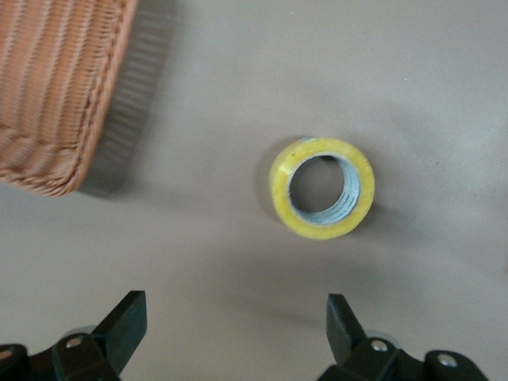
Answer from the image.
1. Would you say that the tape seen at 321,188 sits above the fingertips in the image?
Yes.
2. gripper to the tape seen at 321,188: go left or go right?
Right!
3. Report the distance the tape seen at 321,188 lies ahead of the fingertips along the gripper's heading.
218mm along the approach axis.
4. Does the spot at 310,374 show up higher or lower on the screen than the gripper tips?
In the photo, the spot at 310,374 appears lower than the gripper tips.
